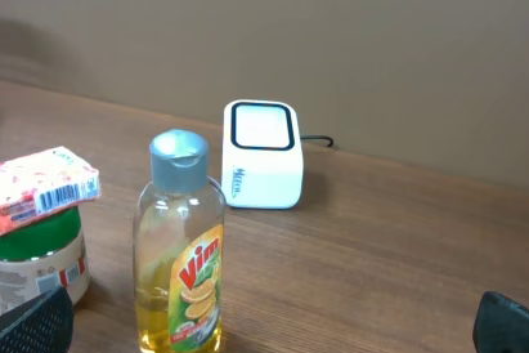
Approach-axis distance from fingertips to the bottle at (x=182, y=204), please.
Estimated 0.126 m.
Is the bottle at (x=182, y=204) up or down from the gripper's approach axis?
The gripper should go down.
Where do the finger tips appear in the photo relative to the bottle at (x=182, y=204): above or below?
The finger tips appear below the bottle at (x=182, y=204) in the photo.
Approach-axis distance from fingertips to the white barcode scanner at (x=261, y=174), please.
Estimated 0.334 m.
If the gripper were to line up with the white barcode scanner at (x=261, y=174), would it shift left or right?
Left, as far as I can tell.
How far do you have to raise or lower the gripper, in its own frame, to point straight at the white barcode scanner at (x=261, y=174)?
Move 0.133 m down.
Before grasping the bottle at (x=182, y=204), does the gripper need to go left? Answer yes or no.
yes
